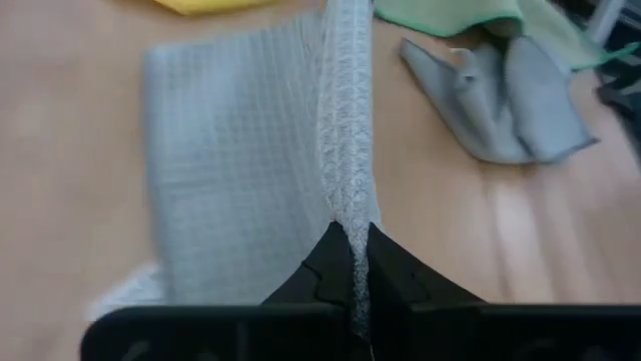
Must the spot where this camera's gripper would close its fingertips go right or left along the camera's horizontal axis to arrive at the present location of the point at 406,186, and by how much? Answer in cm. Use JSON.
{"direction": "right", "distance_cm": 4.4}

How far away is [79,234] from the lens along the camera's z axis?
13.7cm

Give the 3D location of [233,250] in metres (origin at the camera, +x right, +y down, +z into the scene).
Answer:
(-0.044, 0.032, 0.159)

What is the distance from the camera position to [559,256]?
236 mm

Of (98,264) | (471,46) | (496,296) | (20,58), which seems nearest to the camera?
(98,264)

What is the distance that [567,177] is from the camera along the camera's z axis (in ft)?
0.910

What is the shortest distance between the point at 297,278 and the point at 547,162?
10.54 inches

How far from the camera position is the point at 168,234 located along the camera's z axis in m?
0.150

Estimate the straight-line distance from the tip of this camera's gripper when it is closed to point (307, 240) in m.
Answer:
0.065

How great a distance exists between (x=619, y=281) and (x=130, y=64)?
0.369 m

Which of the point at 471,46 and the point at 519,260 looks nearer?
the point at 519,260

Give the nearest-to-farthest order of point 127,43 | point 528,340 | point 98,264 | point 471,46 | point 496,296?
point 528,340 < point 98,264 < point 127,43 < point 496,296 < point 471,46

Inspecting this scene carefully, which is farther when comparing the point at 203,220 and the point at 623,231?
the point at 623,231

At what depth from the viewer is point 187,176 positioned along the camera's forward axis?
0.539 feet

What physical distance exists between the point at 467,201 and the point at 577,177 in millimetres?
137

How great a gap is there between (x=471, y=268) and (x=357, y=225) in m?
0.139

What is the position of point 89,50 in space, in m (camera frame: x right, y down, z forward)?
(-0.124, -0.071, 0.171)

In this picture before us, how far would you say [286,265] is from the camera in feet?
0.542

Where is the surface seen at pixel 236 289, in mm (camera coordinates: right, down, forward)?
(-41, 50, 153)

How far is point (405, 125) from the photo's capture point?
23.2 cm

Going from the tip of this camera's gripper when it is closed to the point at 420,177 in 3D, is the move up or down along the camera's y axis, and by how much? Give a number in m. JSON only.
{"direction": "up", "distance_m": 0.023}

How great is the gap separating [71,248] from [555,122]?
331mm

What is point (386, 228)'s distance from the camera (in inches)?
7.59

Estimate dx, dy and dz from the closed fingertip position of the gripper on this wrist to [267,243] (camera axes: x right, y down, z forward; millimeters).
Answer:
(-38, 11, 57)

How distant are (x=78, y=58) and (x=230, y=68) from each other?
7.8 centimetres

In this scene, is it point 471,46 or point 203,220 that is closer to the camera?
point 203,220

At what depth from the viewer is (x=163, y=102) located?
0.174m
